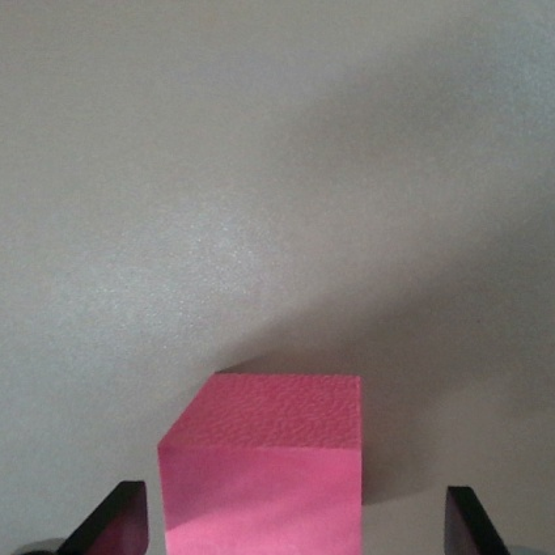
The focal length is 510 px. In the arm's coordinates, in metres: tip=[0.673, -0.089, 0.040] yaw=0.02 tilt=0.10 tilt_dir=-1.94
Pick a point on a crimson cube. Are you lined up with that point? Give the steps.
Crimson cube: at (266, 511)
Going straight down, the gripper lands at: (296, 511)
Gap right in the picture ≈ -0.007 m
Gap up in the picture ≈ 0.008 m
Picture right, in the arm's axes = (cos(yaw), sin(yaw)) = (cos(0.02), sin(0.02)) = (1.000, 0.020)
Picture up, in the arm's axes = (-sin(yaw), cos(yaw)) = (-0.020, 1.000)
Move = gap right · picture right + gap up · picture up = -0.007 · (1.000, 0.020) + 0.008 · (-0.020, 1.000) = (-0.007, 0.008) m
New position = tip + move = (0.673, -0.089) + (-0.007, 0.008) = (0.666, -0.081) m
Distance to move = √((-0.007)² + 0.008²) = 0.011 m
Lined up (within 0.02 m)? 0.011 < 0.02, so yes
